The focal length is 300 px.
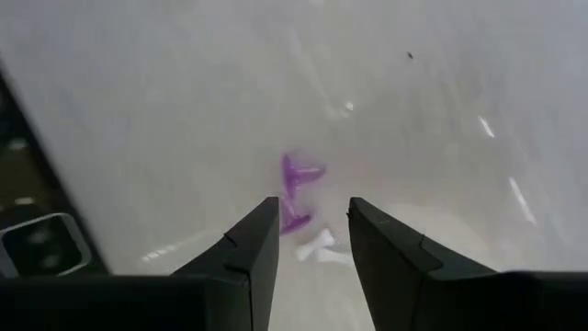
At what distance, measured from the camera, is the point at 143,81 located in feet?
0.616

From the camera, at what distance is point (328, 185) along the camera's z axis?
16.0 centimetres

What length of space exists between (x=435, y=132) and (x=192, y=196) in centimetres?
14.4

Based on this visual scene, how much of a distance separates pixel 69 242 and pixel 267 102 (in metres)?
0.178

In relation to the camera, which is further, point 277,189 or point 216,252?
point 277,189

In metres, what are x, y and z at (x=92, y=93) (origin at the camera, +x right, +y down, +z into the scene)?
(-0.137, -0.048, 0.203)

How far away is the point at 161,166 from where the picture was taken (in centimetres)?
19.4

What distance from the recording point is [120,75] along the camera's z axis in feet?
0.633

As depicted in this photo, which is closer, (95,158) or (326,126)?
(326,126)

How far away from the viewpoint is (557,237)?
0.429 feet

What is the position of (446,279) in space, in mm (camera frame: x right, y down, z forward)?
(28, 21, 53)

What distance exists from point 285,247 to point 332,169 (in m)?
0.055

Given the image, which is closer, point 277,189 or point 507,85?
point 507,85

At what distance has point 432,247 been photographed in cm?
7.0

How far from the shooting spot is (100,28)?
0.192 meters

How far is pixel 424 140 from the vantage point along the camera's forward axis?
14.2cm

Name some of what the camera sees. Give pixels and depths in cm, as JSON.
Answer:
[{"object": "purple trinket", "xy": [292, 173], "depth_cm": 16.5}, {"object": "white trinket", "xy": [320, 244], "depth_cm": 16.7}]

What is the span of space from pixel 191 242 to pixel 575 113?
0.691ft
